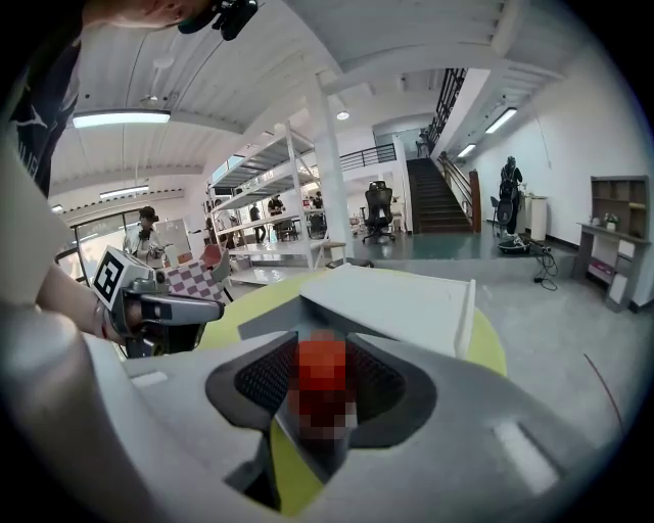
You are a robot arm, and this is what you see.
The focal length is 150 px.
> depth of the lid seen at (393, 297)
Looks like 0.19 m.
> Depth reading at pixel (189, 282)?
Close to 1.03 m.
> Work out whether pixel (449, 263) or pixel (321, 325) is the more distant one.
I think pixel (449, 263).
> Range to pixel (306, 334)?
Close to 0.25 m.
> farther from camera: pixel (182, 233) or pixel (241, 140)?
Pixel (182, 233) sits farther back.
